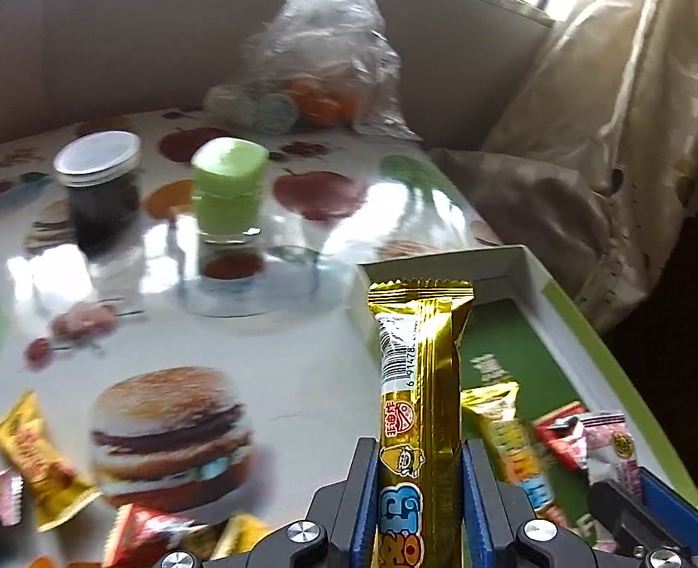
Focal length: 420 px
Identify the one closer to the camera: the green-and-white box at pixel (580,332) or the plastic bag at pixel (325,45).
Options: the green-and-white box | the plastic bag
the green-and-white box
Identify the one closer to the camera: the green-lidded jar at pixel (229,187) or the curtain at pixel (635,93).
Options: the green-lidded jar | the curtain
the green-lidded jar
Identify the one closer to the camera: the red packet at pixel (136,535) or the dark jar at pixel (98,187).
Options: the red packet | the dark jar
the red packet
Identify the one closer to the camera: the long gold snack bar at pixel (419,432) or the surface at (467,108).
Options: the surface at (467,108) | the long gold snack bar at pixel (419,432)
the long gold snack bar at pixel (419,432)
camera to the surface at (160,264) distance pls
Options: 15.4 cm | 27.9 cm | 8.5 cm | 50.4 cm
27.9 cm
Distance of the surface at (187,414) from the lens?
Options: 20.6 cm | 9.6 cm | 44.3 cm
20.6 cm
